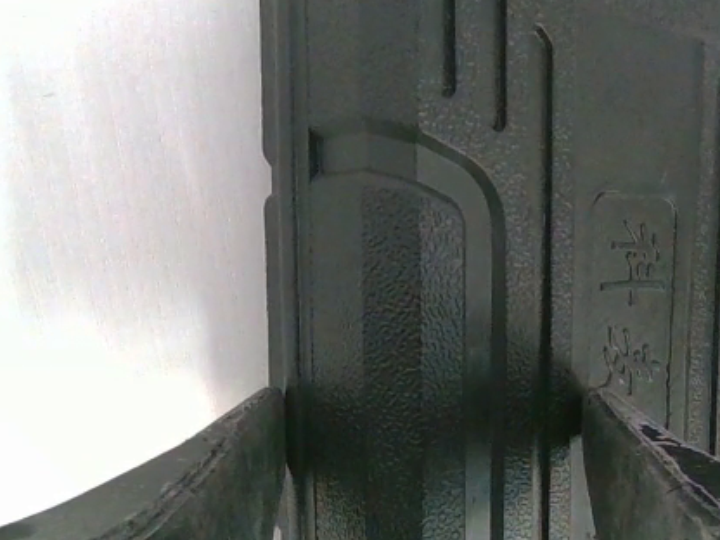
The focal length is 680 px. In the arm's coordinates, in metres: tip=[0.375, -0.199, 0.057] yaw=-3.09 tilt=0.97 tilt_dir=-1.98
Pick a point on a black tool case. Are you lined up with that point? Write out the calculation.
Black tool case: at (528, 104)
Going straight down, the gripper lands at: (433, 407)
Offset right in the picture ≈ 0.009 m
Offset up in the picture ≈ 0.063 m
Picture right, in the arm's axes = (cos(yaw), sin(yaw)) = (cos(-3.09), sin(-3.09)) = (-0.999, -0.052)
Picture up, in the arm's axes = (-sin(yaw), cos(yaw)) = (0.052, -0.999)
Move = offset right × picture right + offset up × picture up = 0.009 × (-0.999, -0.052) + 0.063 × (0.052, -0.999) = (-0.006, -0.063) m
Target = tip + move = (0.375, -0.199) + (-0.006, -0.063) = (0.369, -0.262) m
Length of the move = √((-0.006)² + (-0.063)²) = 0.063 m
Lined up (within 0.02 m)? 0.063 ≥ 0.02, so no
